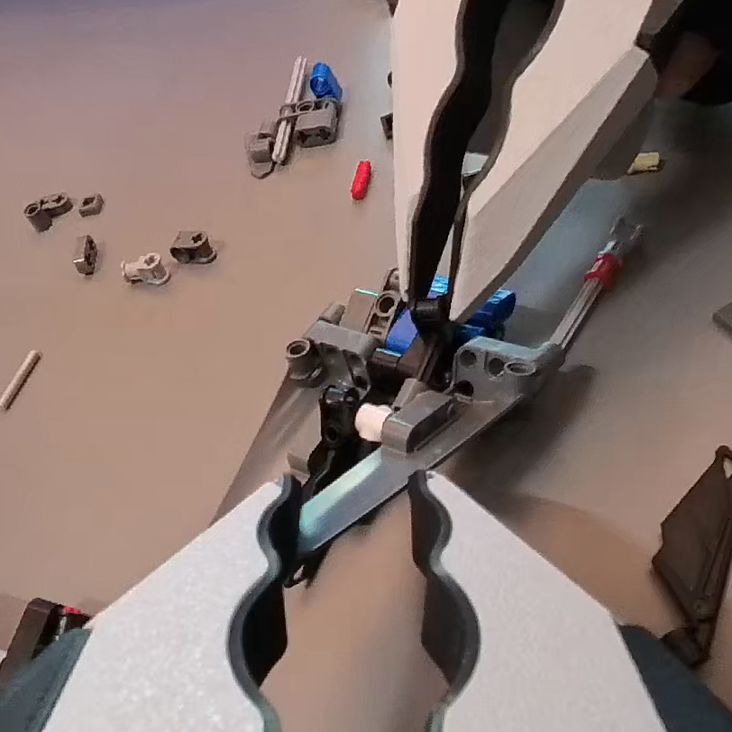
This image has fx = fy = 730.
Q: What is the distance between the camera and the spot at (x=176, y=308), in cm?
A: Looks like 26.4 cm.
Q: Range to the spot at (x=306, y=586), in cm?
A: It's roughly 18.3 cm from the lens.
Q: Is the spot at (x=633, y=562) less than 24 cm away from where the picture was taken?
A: Yes
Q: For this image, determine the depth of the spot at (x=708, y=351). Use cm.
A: Depth: 20.4 cm.
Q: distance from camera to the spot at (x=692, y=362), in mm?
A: Its depth is about 202 mm.
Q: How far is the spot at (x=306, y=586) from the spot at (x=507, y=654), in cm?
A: approx 10.9 cm
